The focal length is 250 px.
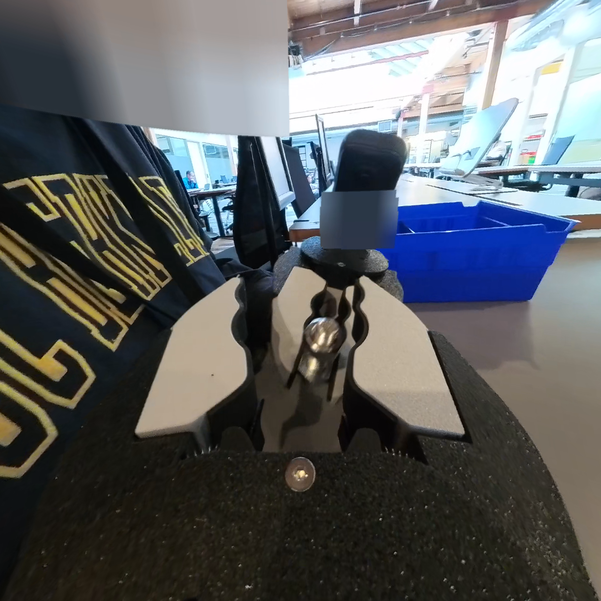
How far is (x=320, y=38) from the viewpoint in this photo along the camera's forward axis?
4.415 m

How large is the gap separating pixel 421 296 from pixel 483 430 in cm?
31.3

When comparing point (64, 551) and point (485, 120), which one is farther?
point (485, 120)

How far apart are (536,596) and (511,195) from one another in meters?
1.106

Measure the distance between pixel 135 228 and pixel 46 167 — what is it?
0.181ft

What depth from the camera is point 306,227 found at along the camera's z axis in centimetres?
63.2

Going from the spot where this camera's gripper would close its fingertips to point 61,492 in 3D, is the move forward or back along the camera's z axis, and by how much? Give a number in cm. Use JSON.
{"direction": "back", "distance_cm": 9.3}

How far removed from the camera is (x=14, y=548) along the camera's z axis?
8.4cm

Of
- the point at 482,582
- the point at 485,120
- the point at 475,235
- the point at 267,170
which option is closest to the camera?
the point at 482,582

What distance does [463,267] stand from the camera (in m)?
0.313

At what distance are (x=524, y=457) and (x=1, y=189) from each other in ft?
0.670

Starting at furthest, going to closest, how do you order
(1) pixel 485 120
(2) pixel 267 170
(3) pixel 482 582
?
(1) pixel 485 120 > (2) pixel 267 170 > (3) pixel 482 582

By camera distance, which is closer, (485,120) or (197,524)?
(197,524)

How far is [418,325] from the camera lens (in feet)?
0.300

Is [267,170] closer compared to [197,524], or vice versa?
[197,524]

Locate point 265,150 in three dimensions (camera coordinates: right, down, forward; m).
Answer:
(-0.071, -0.304, 0.511)

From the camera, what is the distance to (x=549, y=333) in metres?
0.269

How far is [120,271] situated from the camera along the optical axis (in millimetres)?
159

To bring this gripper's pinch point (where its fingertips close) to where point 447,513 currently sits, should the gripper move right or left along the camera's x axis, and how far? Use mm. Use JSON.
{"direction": "right", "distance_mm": 26}

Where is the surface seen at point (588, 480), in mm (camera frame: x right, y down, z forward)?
(169, 106, 149)

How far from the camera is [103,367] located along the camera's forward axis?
12.4 cm

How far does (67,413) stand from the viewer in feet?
0.343

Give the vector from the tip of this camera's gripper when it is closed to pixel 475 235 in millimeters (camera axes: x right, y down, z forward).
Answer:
(201, -64, 146)

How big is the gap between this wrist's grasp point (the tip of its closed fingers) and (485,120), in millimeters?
1191

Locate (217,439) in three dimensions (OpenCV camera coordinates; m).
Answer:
(-0.022, 0.036, 0.066)

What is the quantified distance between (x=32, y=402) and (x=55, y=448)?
0.020 meters

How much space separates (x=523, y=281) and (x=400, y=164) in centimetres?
26.9
